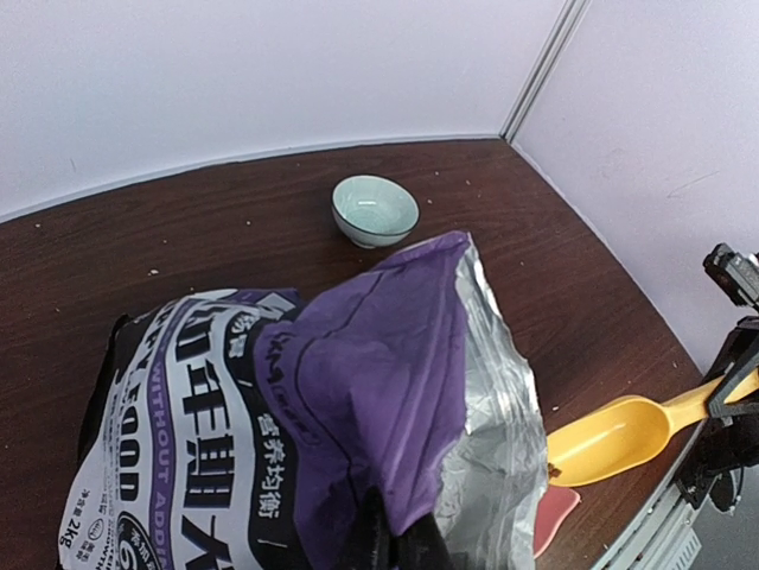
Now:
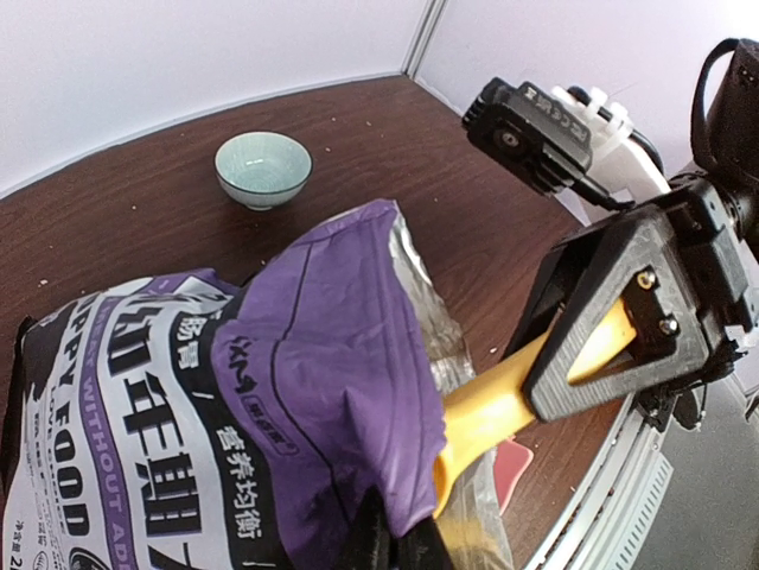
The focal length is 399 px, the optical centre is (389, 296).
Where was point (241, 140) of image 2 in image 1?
[357, 181]
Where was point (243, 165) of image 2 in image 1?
[355, 204]
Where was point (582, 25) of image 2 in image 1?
[672, 112]
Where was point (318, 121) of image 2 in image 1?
[423, 173]
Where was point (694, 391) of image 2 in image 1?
[732, 473]
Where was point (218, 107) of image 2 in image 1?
[332, 144]
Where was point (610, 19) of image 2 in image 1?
[697, 108]
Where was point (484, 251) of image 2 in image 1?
[559, 317]
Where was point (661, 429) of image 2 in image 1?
[695, 506]
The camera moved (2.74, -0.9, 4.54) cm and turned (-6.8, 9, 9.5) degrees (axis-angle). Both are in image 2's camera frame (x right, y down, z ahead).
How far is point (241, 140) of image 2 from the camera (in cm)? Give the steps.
Match in image 1: (357, 181)
Lens distortion: too large to triangulate
Estimated depth ≈ 42.6 cm
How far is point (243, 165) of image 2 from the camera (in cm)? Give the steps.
Match in image 1: (355, 204)
Lens distortion: too large to triangulate
Estimated depth ≈ 43.5 cm
